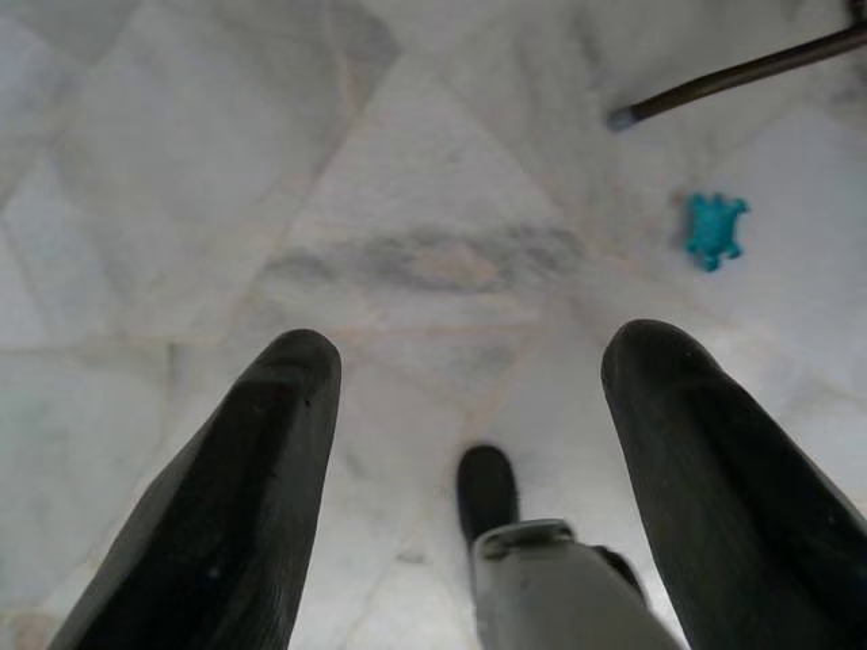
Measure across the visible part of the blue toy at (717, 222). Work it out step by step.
Actual size ≈ 9.0 cm
Edge pixels: (714, 270), (719, 194)
Size in pixels = √((719 - 714)² + (270 - 194)²) = 76 px
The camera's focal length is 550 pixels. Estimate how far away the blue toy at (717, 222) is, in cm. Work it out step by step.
Distance = focal length · actual size / size in pixels = 550 · 9.0 / 76 = 65.1 cm
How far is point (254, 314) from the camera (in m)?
0.663
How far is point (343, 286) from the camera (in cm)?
66.1
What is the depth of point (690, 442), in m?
0.070
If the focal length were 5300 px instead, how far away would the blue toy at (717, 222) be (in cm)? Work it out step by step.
Distance = focal length · actual size / size in pixels = 5300 · 9.0 / 76 = 627.6 cm
